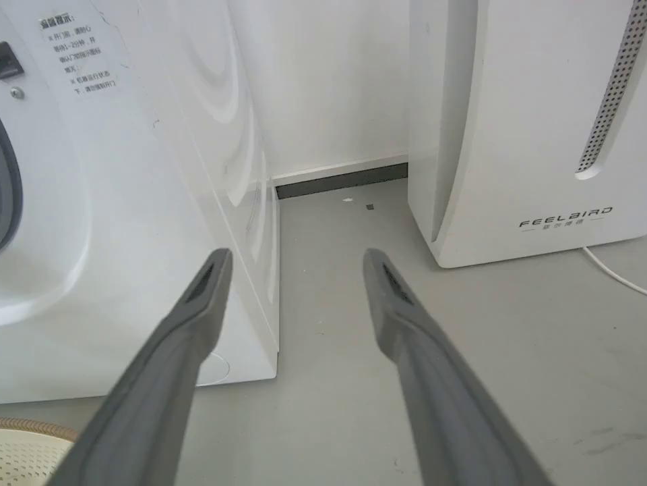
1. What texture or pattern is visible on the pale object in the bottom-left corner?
Its pale surface is covered with a pattern of small holes or dots.
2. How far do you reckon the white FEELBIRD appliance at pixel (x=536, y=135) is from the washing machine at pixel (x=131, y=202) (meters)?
0.482
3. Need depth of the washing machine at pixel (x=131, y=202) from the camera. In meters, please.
0.269
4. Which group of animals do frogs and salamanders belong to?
Frogs and salamanders are amphibians.
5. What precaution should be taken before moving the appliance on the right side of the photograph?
One should take care not to pull or snag the white cord running along the floor beside it.
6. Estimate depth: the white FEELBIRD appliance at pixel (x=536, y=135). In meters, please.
0.444
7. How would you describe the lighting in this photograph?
The scene is lit by soft, fairly even light without any harsh shadows.
